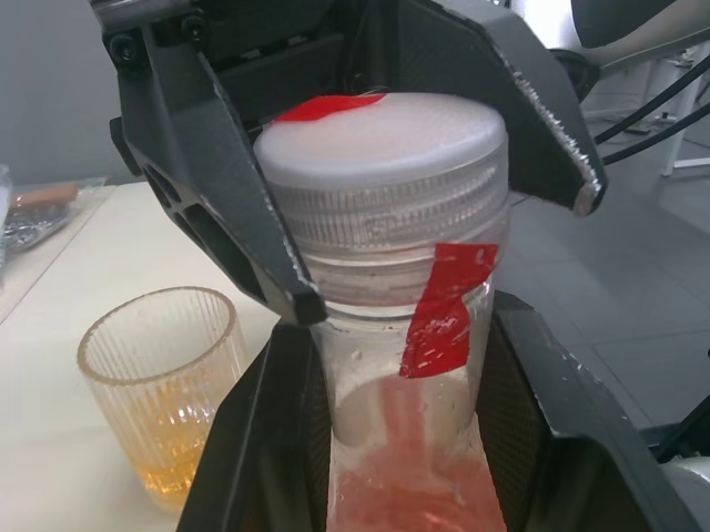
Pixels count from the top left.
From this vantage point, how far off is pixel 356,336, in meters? Around 0.063 meters.
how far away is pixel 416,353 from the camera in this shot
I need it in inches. Around 2.5 inches.
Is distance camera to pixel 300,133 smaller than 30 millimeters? No.
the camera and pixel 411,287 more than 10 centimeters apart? No.
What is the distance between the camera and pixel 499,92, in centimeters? Around 6.4 centimeters.
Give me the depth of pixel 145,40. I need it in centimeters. Around 7.6 centimeters.
